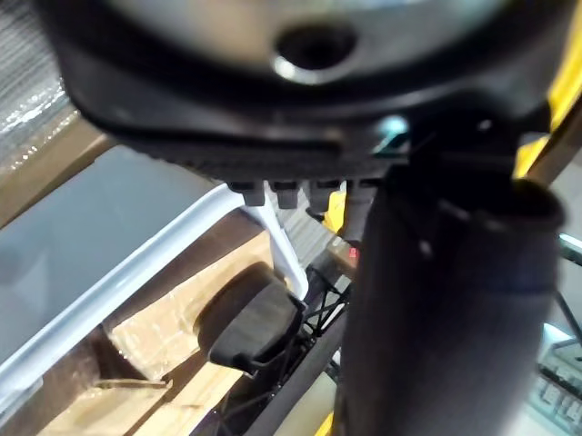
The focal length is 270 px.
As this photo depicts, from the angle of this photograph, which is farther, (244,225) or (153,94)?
(244,225)

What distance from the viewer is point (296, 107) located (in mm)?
48

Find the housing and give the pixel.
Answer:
(250, 322)

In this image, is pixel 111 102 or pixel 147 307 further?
pixel 147 307

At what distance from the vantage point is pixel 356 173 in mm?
69

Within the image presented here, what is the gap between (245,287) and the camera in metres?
0.371

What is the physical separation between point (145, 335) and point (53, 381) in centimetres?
10.0

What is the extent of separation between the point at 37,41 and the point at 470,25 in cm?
75.7

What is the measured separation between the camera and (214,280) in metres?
0.361

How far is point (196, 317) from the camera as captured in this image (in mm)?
368

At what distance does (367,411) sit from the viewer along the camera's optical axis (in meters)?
0.061

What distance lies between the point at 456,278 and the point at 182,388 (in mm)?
508

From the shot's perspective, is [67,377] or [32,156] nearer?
[67,377]

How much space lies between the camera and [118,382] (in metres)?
0.314

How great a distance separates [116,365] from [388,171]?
1.274ft

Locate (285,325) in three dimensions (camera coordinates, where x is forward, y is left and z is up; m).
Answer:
(0.488, 0.030, -0.168)

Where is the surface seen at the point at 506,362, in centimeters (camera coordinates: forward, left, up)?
(4.6, -3.4, -2.2)

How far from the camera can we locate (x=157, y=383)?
37.7 centimetres
